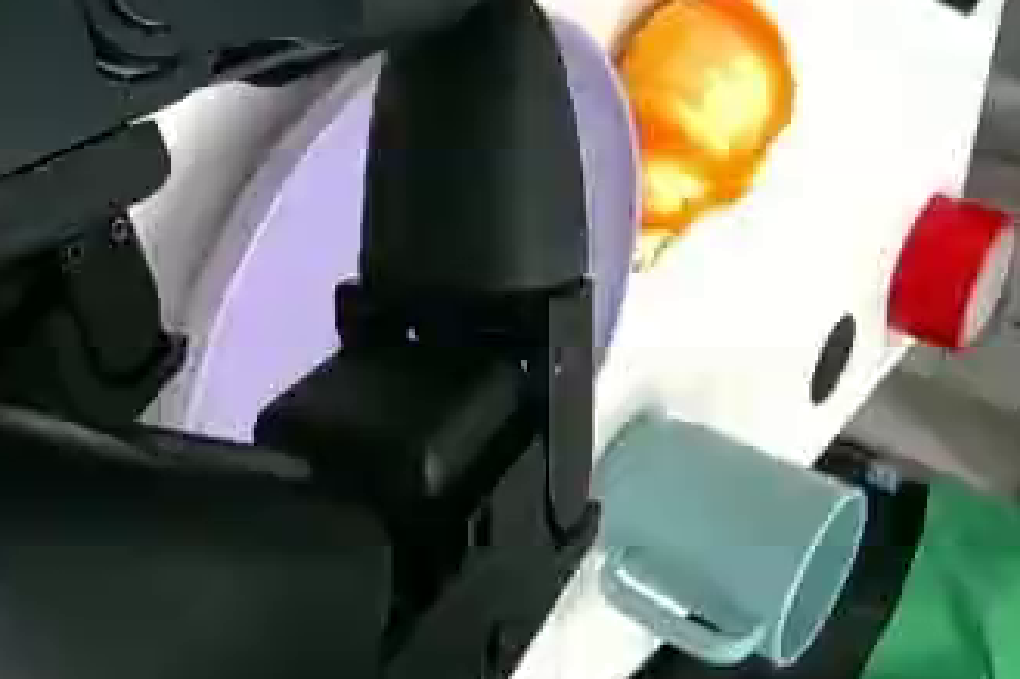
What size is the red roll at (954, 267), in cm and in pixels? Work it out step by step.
Actual size ≈ 8.9 cm
Opposite edges: (926, 338), (979, 206)
Size in pixels = √((979 − 926)² + (338 − 206)²) = 142 px
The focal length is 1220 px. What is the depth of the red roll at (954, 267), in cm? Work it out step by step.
Depth = focal length × actual size / size in pixels = 1220 × 8.9 / 142 = 76.5 cm
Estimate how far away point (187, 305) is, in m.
0.284
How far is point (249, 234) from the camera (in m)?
0.272
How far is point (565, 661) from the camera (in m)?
0.546
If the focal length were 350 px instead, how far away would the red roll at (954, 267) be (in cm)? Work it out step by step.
Depth = focal length × actual size / size in pixels = 350 × 8.9 / 142 = 21.9 cm
